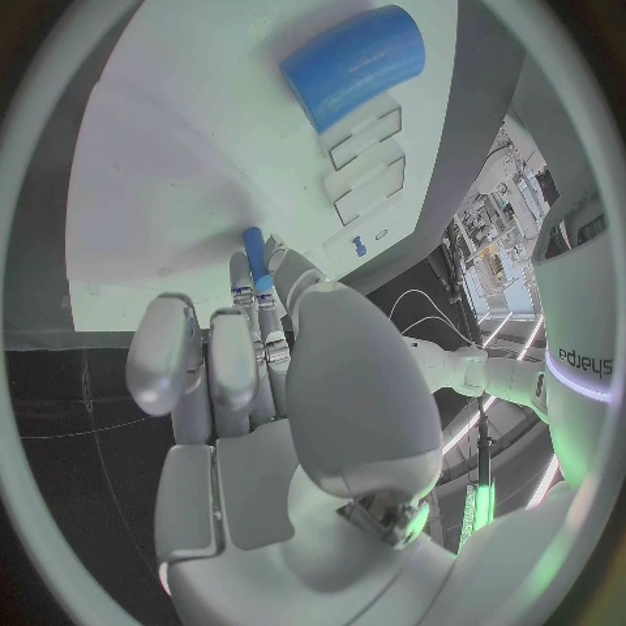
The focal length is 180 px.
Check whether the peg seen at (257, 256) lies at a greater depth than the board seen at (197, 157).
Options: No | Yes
Yes

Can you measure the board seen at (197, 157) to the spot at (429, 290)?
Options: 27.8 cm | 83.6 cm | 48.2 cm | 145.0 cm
83.6 cm

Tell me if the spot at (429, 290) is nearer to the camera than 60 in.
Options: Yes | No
Yes

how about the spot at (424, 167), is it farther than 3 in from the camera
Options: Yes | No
Yes

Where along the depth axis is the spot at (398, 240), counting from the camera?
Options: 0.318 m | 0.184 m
0.318 m

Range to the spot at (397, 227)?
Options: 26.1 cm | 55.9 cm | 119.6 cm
26.1 cm

